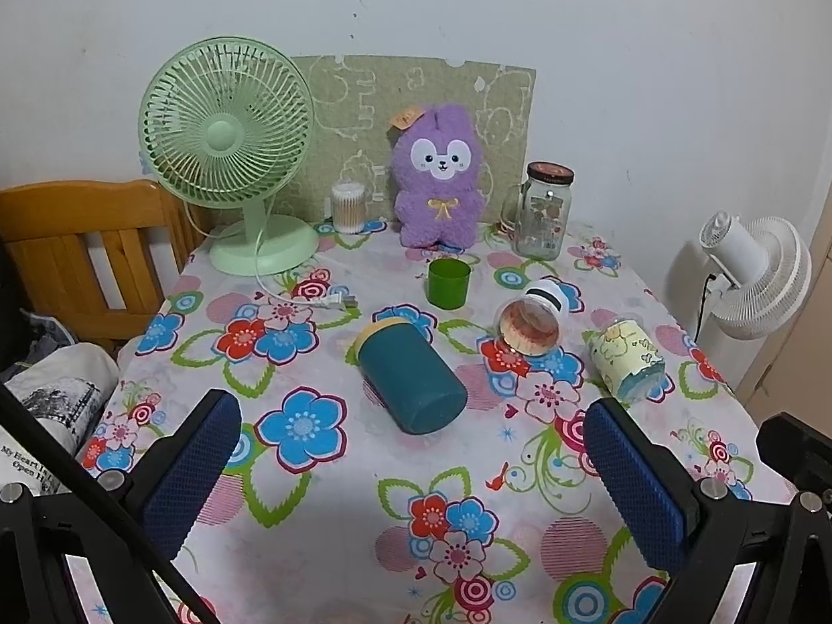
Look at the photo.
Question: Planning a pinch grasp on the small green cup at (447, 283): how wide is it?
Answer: 5 centimeters

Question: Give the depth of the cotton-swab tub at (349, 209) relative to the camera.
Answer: 65 centimeters

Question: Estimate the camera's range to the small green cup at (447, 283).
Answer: 49 centimeters

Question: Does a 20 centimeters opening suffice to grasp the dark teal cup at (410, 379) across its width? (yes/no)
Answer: Yes

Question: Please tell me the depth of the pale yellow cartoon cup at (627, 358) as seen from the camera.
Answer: 35 centimeters

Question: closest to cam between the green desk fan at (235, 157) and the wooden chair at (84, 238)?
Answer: The green desk fan

